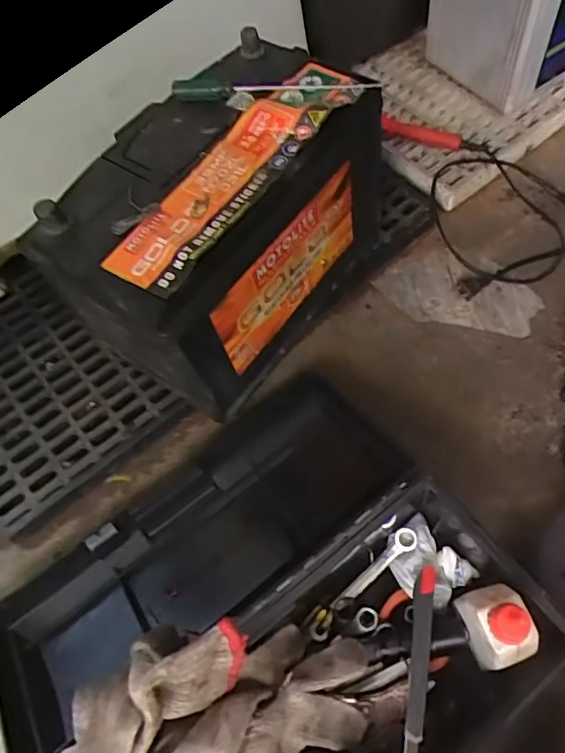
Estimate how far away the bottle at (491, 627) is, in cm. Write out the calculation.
Endpoints: (479, 588), (514, 665)
Real size ≈ 6.6 cm
Size in the image = √((514 − 479)² + (665 − 588)²) = 85 px
Focal length ≈ 550 px
Depth = focal length × real size / size in the image = 550 × 6.6 / 85 = 42.7 cm
